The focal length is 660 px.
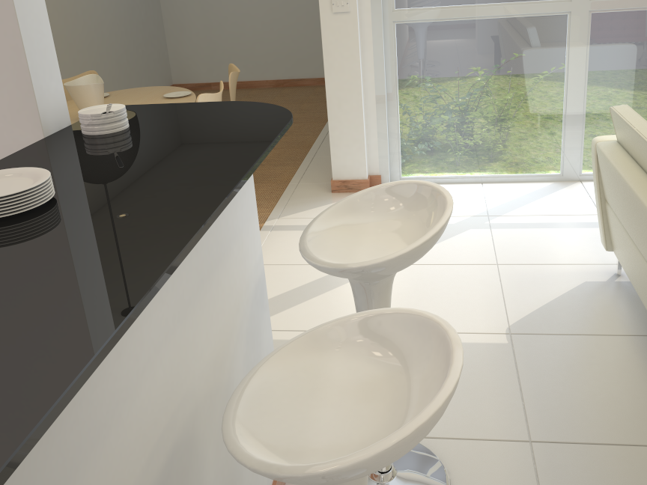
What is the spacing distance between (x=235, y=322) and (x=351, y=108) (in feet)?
10.1

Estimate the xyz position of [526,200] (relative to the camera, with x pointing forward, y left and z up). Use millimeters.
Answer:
(4467, -1379, 287)

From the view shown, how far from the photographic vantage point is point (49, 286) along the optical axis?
3.51 feet

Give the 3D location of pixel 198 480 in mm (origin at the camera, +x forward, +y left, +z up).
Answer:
(1544, 279, -534)

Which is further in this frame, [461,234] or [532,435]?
[461,234]

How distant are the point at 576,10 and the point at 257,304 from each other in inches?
133

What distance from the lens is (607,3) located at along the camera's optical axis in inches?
165

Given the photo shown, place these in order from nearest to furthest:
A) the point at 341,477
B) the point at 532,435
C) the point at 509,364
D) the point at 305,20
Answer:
the point at 341,477 → the point at 532,435 → the point at 509,364 → the point at 305,20

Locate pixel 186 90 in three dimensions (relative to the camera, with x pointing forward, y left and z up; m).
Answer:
(5.19, 1.08, 1.20)

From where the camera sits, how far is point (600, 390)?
261 centimetres

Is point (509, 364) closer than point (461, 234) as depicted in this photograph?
Yes

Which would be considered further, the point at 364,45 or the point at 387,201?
the point at 364,45

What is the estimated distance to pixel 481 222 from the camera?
13.7ft

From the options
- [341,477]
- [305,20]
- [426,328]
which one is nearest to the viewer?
[341,477]

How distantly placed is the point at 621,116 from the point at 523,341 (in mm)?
1078

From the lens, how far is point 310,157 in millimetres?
5763

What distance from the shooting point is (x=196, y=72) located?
9011 mm

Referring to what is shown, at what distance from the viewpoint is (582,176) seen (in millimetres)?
4704

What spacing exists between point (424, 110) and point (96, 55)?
4127 mm

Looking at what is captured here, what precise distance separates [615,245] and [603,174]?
1.21 ft

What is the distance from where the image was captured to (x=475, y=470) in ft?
7.52

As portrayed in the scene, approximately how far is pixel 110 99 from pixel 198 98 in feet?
4.31

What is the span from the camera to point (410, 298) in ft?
11.1
